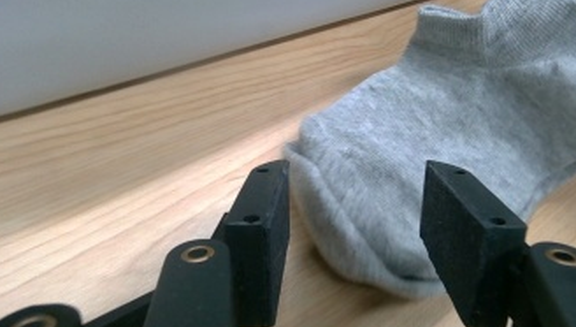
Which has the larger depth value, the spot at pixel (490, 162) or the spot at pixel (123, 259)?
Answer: the spot at pixel (490, 162)
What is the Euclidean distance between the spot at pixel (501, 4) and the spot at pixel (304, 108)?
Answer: around 7.9 centimeters
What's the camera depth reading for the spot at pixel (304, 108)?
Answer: around 15.9 centimeters
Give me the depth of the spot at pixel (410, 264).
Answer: around 9.5 centimeters
